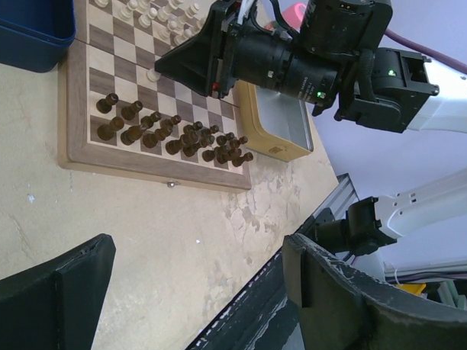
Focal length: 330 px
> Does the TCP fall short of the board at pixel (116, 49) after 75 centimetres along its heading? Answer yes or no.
No.
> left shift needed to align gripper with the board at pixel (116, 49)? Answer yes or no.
Yes.
